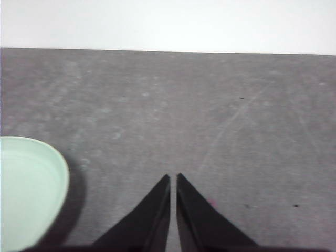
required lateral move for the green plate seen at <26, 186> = left
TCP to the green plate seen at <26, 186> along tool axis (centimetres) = 12.0
